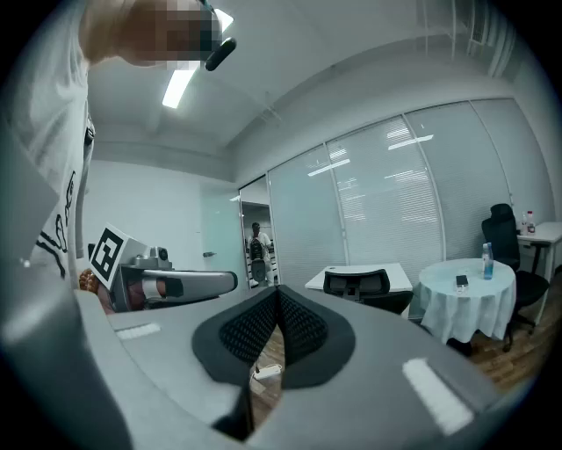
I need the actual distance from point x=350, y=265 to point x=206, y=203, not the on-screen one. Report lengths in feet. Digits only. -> 9.2
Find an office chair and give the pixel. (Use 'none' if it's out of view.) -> x=356, y=284
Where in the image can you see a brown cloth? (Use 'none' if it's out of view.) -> none
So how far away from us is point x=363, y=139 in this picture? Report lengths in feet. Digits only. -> 4.8
